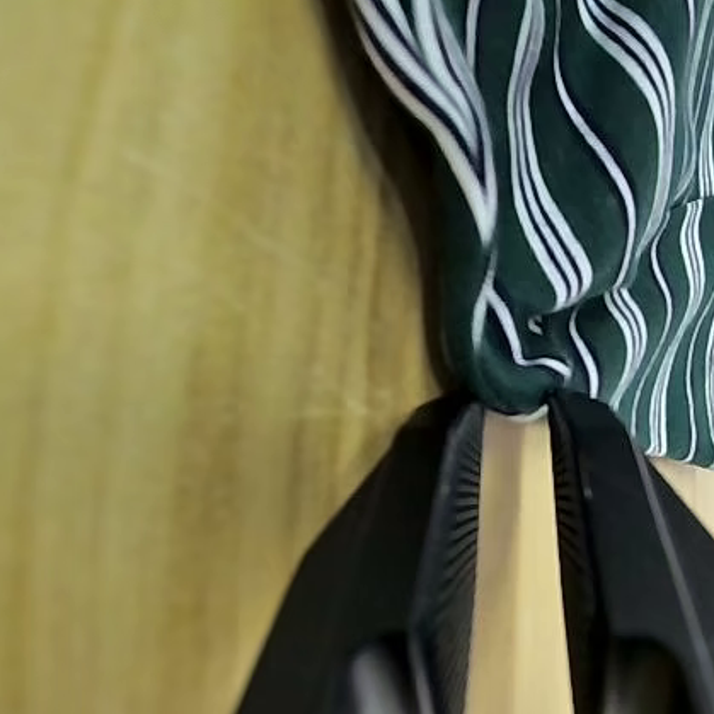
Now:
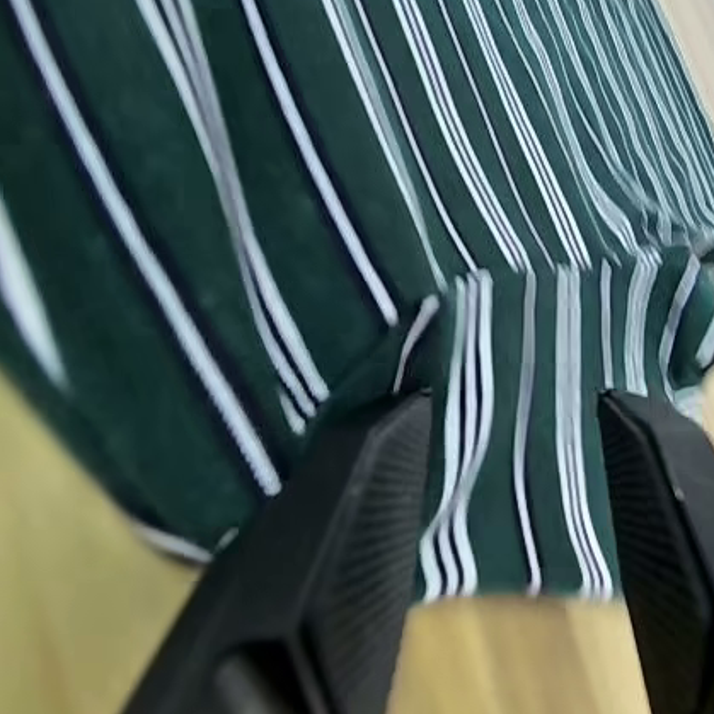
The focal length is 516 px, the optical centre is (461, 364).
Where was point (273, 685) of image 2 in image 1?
on the gripper
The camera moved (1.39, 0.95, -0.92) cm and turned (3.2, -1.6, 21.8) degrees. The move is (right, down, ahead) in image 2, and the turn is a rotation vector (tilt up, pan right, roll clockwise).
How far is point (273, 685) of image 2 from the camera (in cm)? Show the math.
Same point in image 1: it moves with the camera, so can't triangulate
Depth ≈ 5.4 cm
